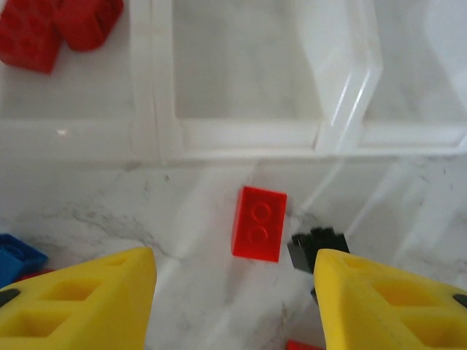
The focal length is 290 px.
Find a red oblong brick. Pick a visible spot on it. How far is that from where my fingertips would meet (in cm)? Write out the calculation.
Where the fingertips would meet: pixel (235, 262), depth ≈ 9.5 cm
Red oblong brick: pixel (259, 222), depth ≈ 19.6 cm
Ahead = object depth - fingertip depth = 19.6 - 9.5 = 10.1 cm
Right of the fingertips ≈ 1.7 cm
Down from the fingertips ≈ 0.4 cm
Distance = √(ahead² + right² + down²) = √(10.1² + 1.7² + 0.4²) = 10.2 cm
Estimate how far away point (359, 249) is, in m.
0.23
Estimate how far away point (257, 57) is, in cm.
23.9
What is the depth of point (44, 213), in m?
0.19
